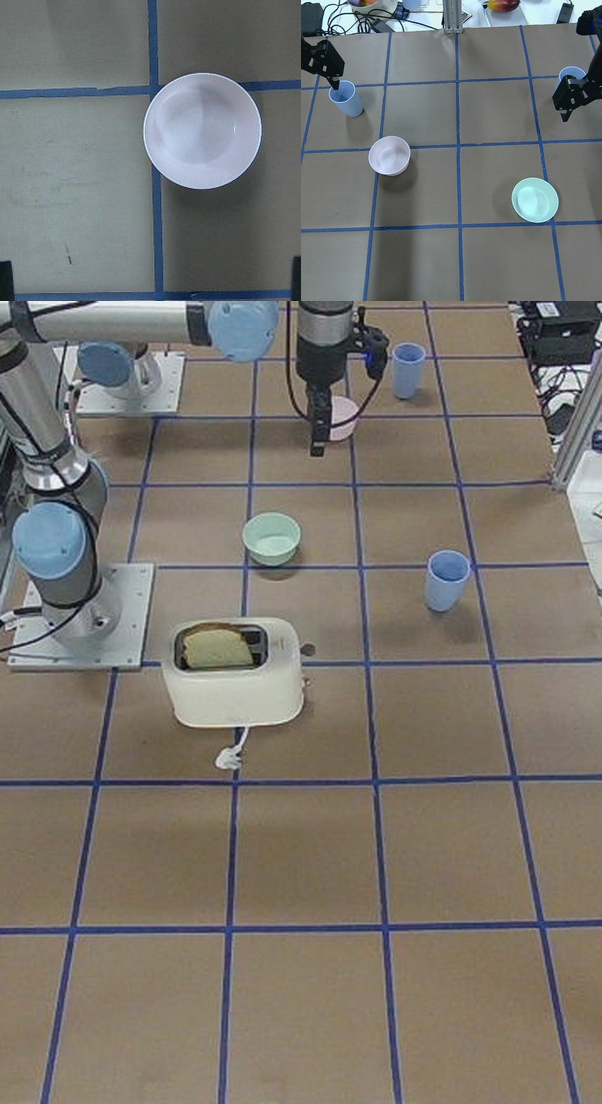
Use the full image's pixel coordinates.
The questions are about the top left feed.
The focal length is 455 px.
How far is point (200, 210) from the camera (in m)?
0.511
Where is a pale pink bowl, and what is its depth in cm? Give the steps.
Position in the image: (202, 130)
Opposite edges: (143, 131), (262, 131)
Size in pixels = 262 - 143 = 119 px
Physical size ≈ 12.2 cm
Distance from the camera = focal length * physical size / size in pixels = 455 * 12.2 / 119 = 46.6 cm
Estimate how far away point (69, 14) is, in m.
0.500
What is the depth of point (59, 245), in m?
0.522
